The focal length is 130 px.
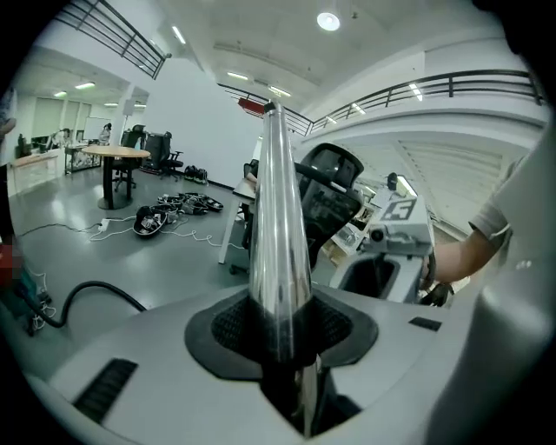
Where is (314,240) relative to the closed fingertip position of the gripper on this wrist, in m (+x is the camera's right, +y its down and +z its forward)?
(0.197, 0.066, 0.616)

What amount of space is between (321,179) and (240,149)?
3817 mm

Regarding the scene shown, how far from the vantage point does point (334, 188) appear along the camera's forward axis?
1.841ft

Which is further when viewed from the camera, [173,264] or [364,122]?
[364,122]

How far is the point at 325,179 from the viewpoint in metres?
0.550

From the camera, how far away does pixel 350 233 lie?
6.824 ft

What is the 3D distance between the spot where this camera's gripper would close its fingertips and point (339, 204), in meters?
0.623

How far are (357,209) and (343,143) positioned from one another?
10.531ft

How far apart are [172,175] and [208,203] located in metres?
2.145

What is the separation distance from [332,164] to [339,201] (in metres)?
0.186

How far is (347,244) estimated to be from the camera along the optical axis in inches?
79.38

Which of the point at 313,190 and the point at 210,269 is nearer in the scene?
the point at 313,190

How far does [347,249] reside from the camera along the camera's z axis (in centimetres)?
190.4

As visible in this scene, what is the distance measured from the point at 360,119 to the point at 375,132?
533 millimetres

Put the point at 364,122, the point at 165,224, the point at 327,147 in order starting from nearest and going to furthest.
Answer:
the point at 327,147, the point at 165,224, the point at 364,122

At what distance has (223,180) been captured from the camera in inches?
148.55

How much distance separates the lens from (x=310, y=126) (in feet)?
15.922

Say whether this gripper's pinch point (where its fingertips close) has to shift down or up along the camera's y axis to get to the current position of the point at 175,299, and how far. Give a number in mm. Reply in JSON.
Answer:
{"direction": "down", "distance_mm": 531}

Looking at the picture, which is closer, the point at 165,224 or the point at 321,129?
the point at 165,224

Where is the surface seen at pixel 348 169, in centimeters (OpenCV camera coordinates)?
(33.0, -23.5, 54.8)

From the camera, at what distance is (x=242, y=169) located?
12.570 feet

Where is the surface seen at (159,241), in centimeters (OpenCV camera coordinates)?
(-125.2, 23.2, 110.4)

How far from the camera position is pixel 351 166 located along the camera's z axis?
0.544 m

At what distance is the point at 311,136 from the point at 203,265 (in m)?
4.952

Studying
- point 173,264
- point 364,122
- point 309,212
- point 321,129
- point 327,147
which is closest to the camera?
point 327,147

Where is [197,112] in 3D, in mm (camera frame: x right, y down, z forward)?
(-2265, -3023, 2752)

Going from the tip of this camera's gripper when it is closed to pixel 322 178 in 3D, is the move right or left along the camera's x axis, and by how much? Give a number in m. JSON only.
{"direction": "right", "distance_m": 0.190}
